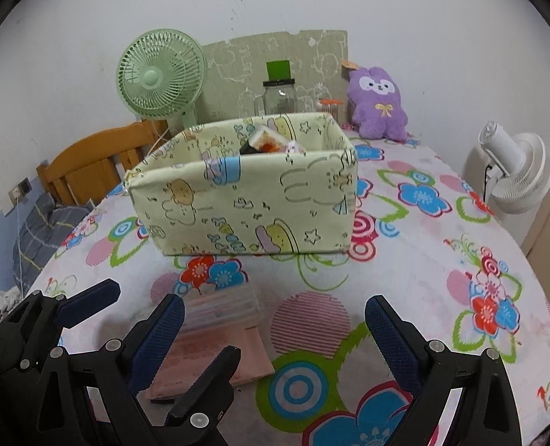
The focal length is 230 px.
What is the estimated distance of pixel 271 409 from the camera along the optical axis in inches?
4.12

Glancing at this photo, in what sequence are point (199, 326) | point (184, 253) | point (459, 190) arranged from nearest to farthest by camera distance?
1. point (199, 326)
2. point (184, 253)
3. point (459, 190)

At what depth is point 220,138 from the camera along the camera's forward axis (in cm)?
28.6

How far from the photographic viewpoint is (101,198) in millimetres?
800

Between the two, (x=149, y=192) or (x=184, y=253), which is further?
(x=184, y=253)

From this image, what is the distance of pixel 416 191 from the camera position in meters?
0.275

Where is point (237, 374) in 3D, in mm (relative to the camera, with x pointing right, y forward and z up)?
(-23, 120, -94)

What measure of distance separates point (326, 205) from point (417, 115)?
60.5 centimetres

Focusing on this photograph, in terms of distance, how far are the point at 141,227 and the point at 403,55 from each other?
2.388 feet

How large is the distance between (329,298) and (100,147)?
923mm

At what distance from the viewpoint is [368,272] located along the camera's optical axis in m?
0.181

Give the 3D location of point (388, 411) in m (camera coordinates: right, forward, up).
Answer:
(0.069, 0.090, -0.113)

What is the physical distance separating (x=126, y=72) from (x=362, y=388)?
2.010 feet

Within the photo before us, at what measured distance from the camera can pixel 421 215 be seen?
23.1 centimetres

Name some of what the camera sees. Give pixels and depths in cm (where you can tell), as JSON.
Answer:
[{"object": "green fan", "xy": [160, 80], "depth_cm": 35.2}, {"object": "purple plush toy", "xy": [379, 105], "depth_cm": 42.7}, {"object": "glass jar", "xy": [280, 97]}]

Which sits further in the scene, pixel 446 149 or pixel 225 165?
pixel 446 149

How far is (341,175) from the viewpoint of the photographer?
6.02 inches

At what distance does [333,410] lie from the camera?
0.099 metres
